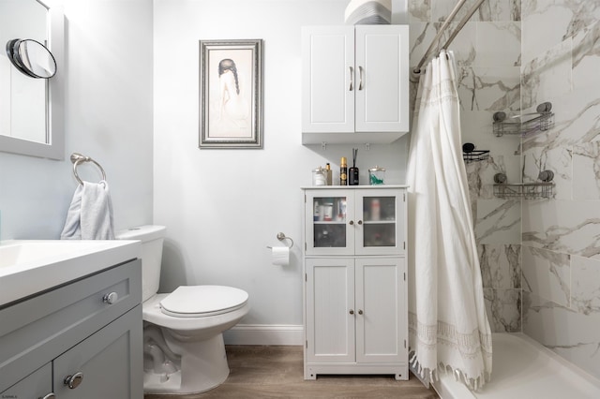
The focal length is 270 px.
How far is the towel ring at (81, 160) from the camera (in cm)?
135.5
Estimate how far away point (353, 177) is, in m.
1.790
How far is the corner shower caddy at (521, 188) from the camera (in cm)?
180.3
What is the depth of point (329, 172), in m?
1.812
